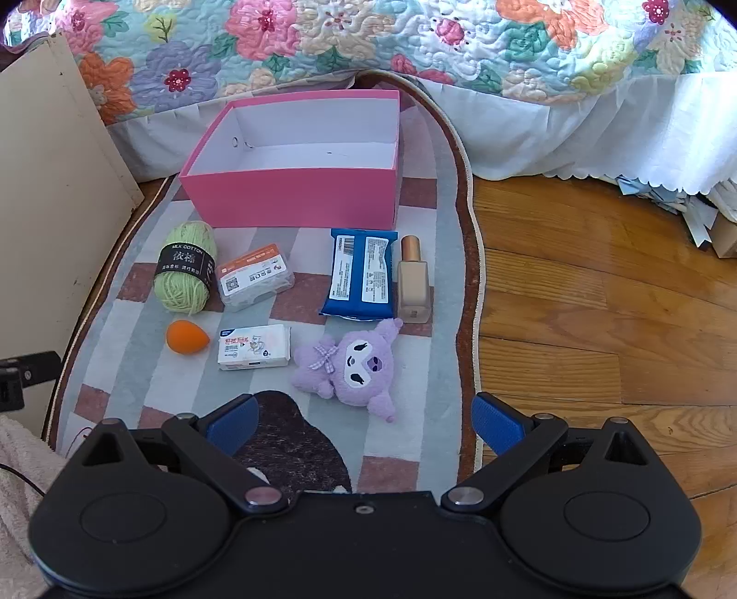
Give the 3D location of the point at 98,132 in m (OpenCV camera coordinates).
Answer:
(-0.422, -0.298, 0.360)

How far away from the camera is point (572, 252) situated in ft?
1.421

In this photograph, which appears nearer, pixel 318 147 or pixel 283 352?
pixel 283 352

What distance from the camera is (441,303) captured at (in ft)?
1.282

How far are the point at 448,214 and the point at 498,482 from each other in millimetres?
445

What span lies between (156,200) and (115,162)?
0.369ft

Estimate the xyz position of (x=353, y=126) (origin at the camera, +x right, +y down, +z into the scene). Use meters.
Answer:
(-0.016, -0.312, 0.493)

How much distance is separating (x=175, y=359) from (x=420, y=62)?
50.9cm

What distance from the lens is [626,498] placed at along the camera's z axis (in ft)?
0.153

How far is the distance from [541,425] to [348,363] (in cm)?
24.6

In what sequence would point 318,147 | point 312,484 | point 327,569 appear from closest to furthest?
point 327,569 → point 312,484 → point 318,147

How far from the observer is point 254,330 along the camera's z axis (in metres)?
0.357

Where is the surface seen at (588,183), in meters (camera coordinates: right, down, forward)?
(0.423, -0.256, 0.509)

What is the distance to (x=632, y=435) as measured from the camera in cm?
6.9

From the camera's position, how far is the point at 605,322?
37.8cm

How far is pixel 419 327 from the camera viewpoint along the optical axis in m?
0.376

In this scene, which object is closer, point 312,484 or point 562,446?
point 562,446

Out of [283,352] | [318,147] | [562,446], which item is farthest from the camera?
[318,147]

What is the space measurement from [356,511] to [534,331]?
1.247 feet

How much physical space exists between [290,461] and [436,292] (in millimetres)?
247

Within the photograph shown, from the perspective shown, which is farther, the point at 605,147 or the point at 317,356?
the point at 605,147

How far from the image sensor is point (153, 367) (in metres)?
0.359

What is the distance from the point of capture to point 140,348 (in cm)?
37.2
